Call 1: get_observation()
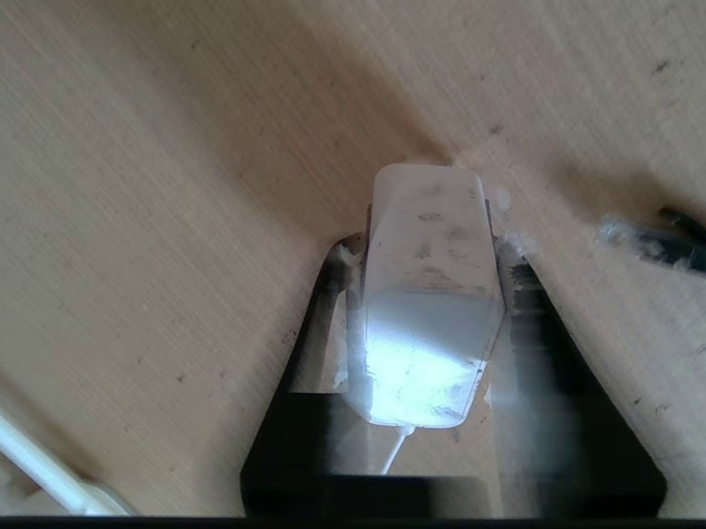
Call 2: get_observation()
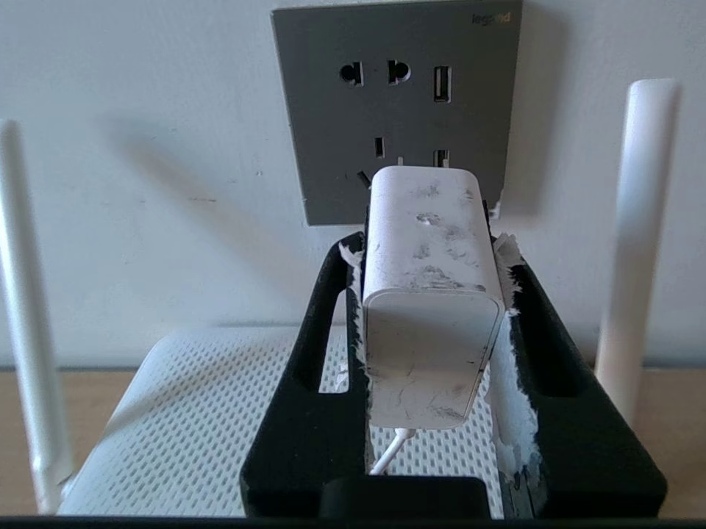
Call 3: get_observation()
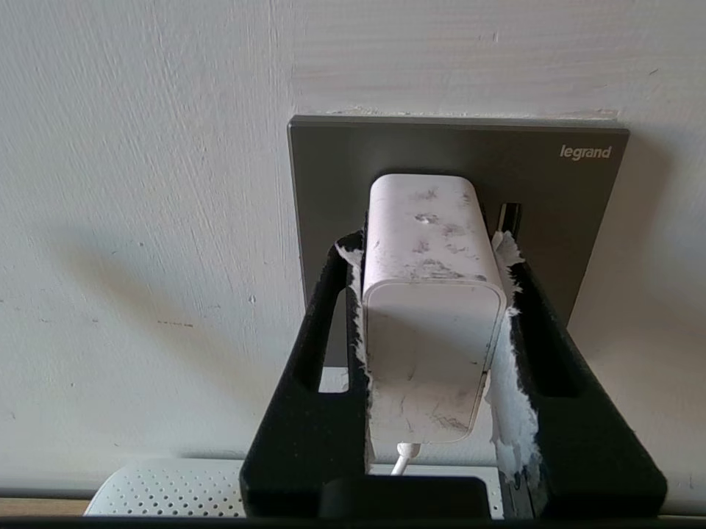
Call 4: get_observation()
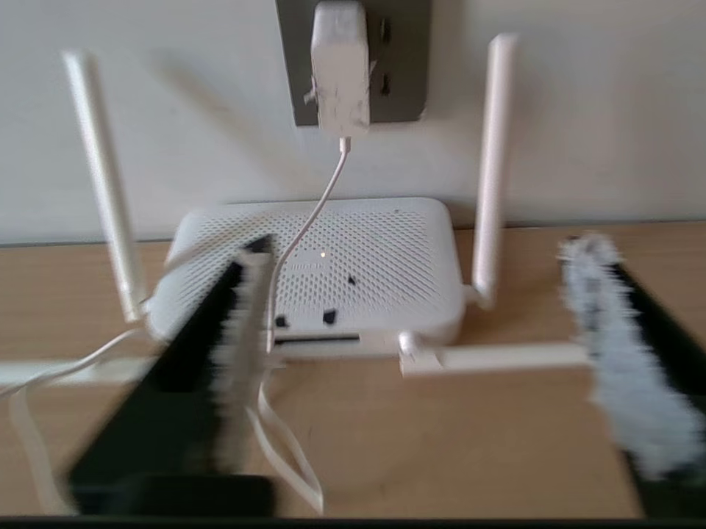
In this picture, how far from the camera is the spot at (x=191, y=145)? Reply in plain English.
It's about 0.33 meters away.
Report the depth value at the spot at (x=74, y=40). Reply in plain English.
Looks like 0.29 meters.
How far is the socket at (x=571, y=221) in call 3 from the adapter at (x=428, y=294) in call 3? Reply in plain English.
Approximately 0.07 meters.
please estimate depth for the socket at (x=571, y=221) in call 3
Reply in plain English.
That's 0.14 meters.
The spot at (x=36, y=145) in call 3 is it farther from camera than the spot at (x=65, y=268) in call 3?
Nope
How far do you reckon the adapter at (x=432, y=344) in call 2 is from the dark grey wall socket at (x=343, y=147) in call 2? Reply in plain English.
The distance is about 0.13 meters.
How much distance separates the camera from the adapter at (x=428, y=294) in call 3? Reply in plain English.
I'd estimate 0.10 meters.
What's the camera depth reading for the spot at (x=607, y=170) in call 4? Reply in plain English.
0.35 meters from the camera.
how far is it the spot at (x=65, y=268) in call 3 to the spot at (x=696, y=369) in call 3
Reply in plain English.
Straight line: 0.24 meters.
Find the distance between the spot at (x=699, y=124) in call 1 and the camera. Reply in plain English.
Looks like 0.12 meters.
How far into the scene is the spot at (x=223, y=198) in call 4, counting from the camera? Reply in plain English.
Depth: 0.36 meters.
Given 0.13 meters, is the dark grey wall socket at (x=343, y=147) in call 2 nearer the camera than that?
Nope
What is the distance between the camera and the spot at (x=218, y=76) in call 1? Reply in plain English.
Somewhere near 0.15 meters.
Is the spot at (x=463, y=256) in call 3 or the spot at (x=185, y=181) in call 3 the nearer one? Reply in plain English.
Looks like the spot at (x=463, y=256) in call 3.
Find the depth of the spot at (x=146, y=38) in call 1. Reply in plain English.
0.16 meters or so.
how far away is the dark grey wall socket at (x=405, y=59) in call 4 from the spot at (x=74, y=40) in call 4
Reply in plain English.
Approximately 0.19 meters.
